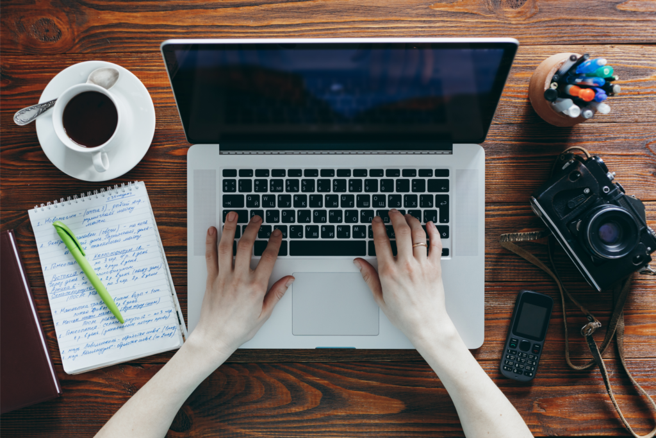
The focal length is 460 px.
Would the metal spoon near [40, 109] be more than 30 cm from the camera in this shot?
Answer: yes
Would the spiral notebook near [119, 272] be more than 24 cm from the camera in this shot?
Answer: yes
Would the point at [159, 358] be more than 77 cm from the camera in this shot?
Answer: no
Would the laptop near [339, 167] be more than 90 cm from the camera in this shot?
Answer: no
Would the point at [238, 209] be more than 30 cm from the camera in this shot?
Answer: yes
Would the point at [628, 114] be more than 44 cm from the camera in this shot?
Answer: yes
